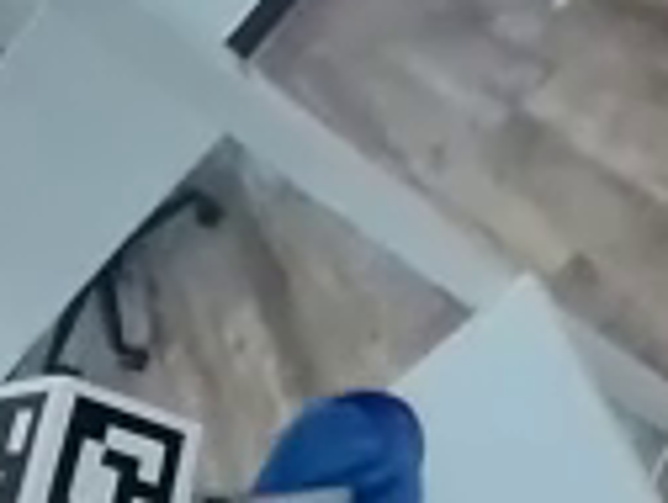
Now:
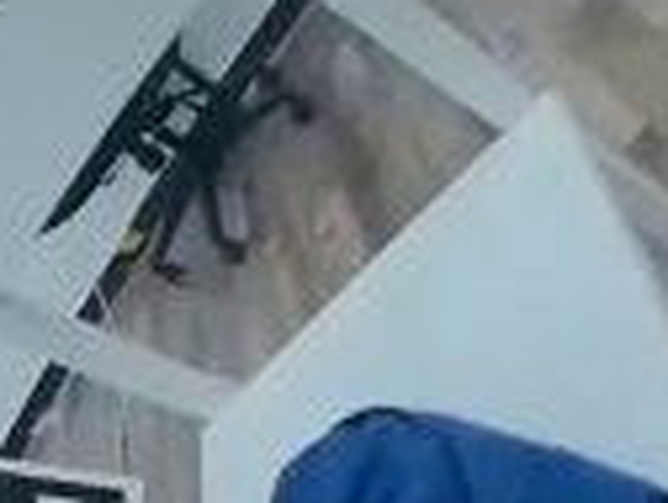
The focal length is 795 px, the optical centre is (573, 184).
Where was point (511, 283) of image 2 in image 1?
[492, 474]
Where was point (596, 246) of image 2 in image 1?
[584, 443]
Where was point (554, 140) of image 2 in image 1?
[531, 325]
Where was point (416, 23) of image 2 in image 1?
[396, 210]
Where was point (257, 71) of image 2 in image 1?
hidden
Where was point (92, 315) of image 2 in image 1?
out of view
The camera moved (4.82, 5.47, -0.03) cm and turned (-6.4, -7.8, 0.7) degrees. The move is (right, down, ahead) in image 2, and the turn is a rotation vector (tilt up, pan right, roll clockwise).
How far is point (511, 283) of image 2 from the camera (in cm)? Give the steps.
Match in image 1: (492, 474)
Lens distortion: too large to triangulate
Depth ~ 42.3 cm
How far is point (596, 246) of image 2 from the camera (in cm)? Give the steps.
Match in image 1: (584, 443)
Lens distortion: too large to triangulate
Depth ~ 39.2 cm
